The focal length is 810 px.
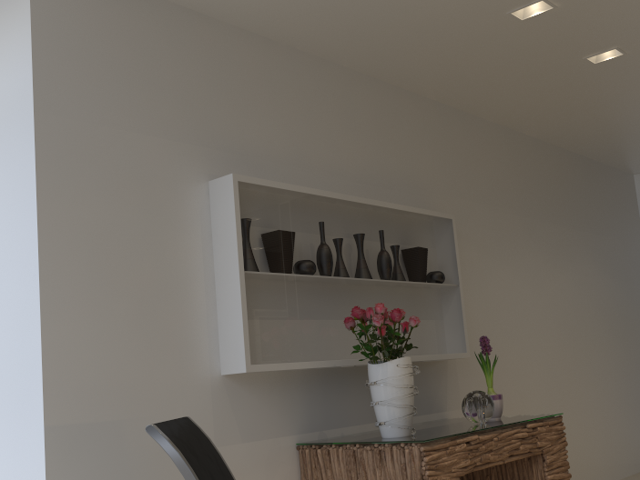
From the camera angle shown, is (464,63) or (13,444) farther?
(464,63)

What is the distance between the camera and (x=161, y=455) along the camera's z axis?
3396 millimetres

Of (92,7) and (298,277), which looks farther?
(298,277)

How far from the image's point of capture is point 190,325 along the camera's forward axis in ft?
11.9

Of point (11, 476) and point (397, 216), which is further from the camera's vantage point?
point (397, 216)

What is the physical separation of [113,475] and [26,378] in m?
0.51

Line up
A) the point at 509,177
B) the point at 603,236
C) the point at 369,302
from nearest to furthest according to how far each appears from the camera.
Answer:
the point at 369,302
the point at 509,177
the point at 603,236

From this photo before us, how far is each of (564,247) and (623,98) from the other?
4.68 ft

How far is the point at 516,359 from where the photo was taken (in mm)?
5823

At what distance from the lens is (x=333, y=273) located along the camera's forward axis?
419cm

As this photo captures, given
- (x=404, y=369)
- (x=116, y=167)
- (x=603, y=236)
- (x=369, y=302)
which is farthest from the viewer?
(x=603, y=236)

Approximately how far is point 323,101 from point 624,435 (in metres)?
4.39

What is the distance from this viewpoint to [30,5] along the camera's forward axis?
3.32 metres

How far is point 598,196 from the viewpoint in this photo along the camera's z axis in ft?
24.7

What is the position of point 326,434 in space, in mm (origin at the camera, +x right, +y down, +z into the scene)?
(33, 1012, 4176)

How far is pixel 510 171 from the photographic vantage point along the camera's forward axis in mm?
6266

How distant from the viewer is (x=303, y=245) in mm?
4050

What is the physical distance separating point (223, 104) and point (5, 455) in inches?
75.1

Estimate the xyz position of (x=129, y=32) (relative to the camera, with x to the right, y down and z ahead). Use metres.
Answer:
(-0.86, -0.94, 3.69)

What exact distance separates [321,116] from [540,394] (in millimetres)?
2841

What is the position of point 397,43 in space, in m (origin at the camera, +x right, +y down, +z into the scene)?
(0.44, -1.11, 4.59)

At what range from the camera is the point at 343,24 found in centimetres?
429

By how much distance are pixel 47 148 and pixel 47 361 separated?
0.85m
